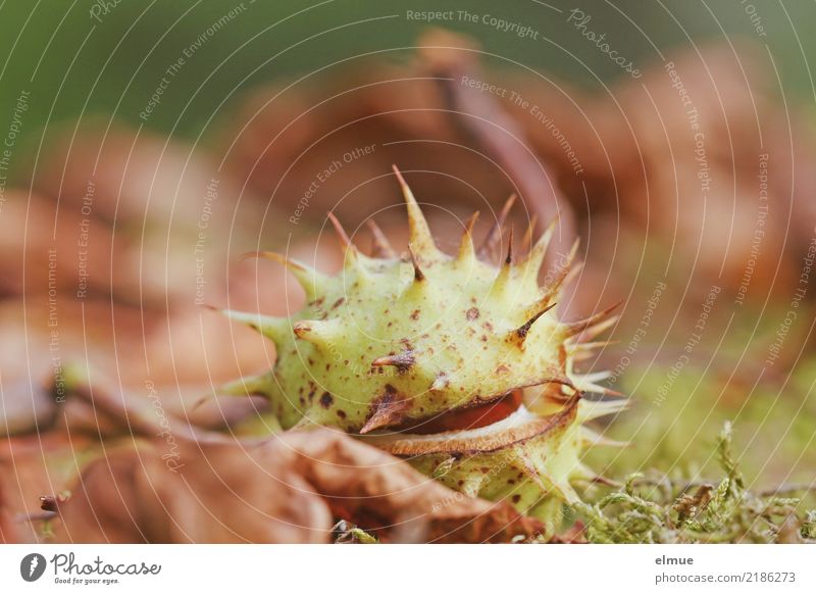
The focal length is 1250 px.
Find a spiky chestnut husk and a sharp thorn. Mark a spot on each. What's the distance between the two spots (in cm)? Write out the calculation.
Spiky chestnut husk: pixel (439, 361), depth ≈ 16.3 cm
Sharp thorn: pixel (416, 220), depth ≈ 17.6 cm
Gap in the image plane ≈ 1.9 cm
Depth gap = 17.6 - 16.3 = 1.3 cm
Straight-line distance = √(gap in the image plane² + depth gap²) = √(1.9² + 1.3²) = 2.3 cm
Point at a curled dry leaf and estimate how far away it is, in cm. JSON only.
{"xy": [272, 494], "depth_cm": 17.4}
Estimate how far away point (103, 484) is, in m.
0.178
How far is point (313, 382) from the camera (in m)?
0.169
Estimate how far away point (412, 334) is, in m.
0.165
